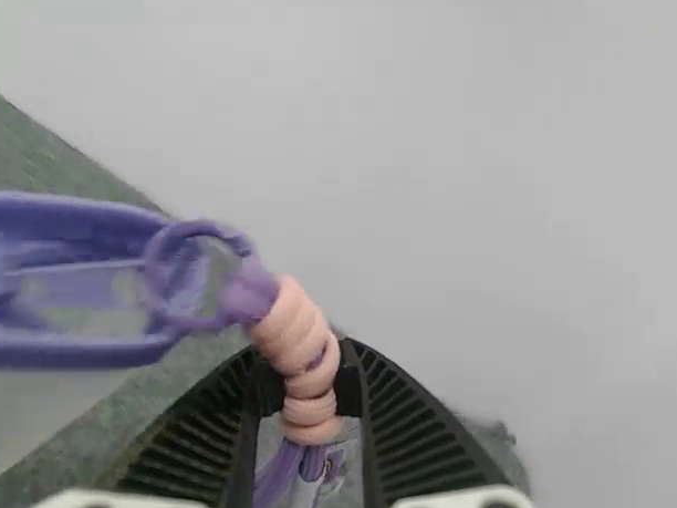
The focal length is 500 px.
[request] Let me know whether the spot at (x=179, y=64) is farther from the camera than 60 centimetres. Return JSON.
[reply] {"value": false}
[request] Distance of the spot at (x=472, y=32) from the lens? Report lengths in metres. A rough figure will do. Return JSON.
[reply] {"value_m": 0.42}
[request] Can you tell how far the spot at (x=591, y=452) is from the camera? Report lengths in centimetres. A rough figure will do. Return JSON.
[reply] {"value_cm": 59}
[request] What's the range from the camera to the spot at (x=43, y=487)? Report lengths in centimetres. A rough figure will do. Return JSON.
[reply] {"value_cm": 26}
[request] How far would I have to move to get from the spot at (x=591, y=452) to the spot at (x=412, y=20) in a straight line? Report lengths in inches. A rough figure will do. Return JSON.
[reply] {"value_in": 21}
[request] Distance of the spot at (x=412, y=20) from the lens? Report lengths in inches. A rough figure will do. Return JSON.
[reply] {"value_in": 16}
